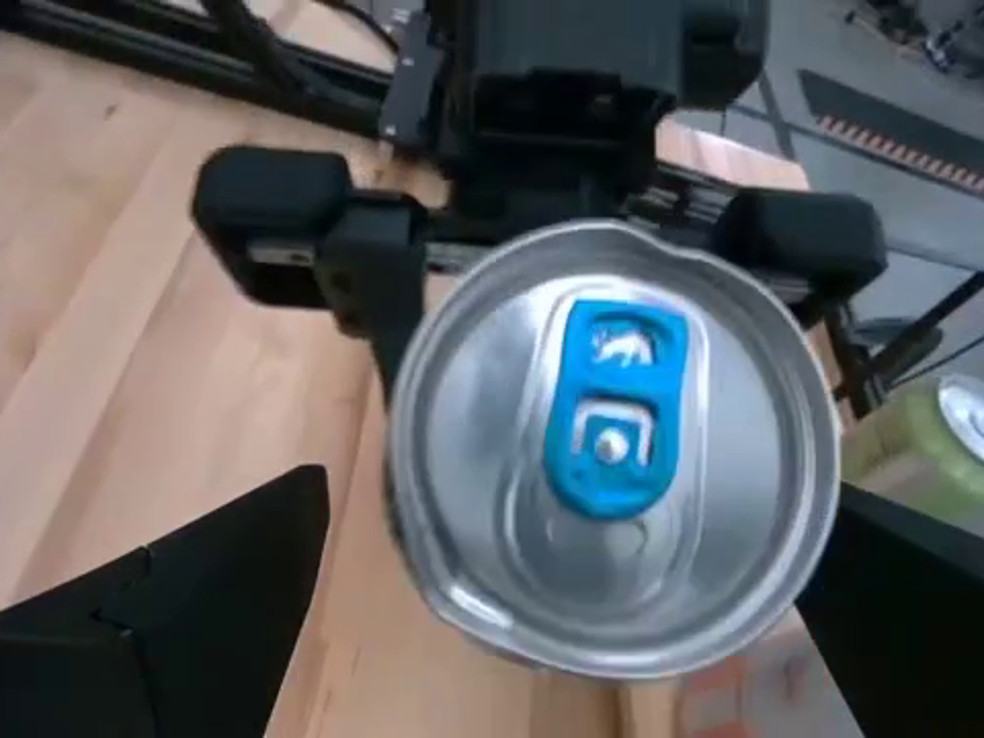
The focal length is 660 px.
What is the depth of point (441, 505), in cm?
7.8
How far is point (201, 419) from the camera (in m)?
0.372
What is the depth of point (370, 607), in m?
0.342
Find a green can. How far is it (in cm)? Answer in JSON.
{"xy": [939, 452], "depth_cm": 30.3}
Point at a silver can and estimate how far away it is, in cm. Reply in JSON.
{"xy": [611, 443], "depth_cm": 7.4}
